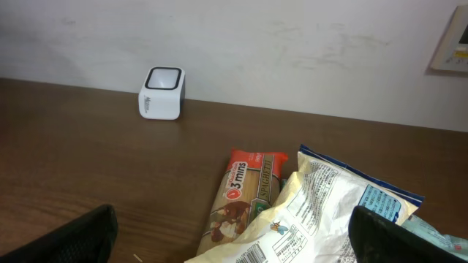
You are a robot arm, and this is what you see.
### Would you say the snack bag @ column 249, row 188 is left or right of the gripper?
right

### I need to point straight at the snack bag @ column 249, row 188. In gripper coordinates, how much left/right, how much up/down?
right: 2.1 centimeters, then down: 12.1 centimeters

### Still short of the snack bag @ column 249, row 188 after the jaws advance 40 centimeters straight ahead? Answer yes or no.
no

